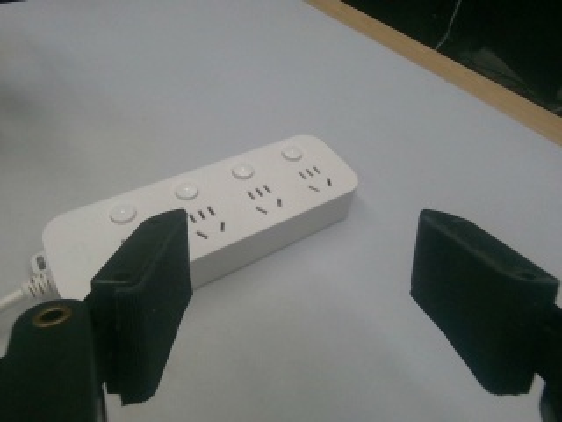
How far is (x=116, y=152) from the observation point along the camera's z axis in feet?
1.004

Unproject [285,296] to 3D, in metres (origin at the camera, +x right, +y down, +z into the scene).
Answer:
(0.002, 0.054, 0.241)

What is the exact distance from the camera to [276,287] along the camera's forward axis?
24.4cm

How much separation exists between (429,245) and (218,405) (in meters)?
0.151

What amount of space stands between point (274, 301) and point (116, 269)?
0.174m

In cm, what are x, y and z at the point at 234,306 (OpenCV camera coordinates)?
(-2.9, 5.9, 23.1)

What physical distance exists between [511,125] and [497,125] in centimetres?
1.8

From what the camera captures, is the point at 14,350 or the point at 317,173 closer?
the point at 14,350

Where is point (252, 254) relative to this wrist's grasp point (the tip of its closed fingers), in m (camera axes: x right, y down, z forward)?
(-0.021, 0.019, 0.133)

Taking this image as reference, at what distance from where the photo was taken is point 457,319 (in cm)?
8.6

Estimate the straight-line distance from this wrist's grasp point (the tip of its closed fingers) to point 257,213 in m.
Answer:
0.130

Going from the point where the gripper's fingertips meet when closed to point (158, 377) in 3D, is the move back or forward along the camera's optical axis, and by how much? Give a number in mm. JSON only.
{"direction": "back", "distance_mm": 37}

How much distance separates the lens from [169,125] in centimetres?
33.8

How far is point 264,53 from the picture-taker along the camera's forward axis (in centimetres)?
45.1

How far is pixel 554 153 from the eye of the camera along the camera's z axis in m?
0.386

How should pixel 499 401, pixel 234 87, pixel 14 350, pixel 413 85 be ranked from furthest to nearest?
pixel 413 85 → pixel 234 87 → pixel 499 401 → pixel 14 350

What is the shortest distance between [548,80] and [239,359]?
193.2 cm

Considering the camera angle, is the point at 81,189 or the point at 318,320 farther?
the point at 81,189

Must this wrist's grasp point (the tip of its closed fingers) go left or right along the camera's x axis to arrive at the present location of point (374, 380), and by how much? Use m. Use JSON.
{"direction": "right", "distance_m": 0.050}

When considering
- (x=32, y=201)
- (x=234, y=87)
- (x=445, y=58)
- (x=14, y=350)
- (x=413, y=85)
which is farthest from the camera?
(x=445, y=58)

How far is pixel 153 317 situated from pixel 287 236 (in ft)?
0.616

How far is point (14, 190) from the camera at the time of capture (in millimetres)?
265

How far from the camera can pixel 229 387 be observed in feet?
0.657

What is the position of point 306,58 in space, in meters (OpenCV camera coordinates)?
(0.030, -0.181, 0.456)

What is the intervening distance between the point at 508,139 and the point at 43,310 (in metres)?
0.434

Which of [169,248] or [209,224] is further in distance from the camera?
[209,224]

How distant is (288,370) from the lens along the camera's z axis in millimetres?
211
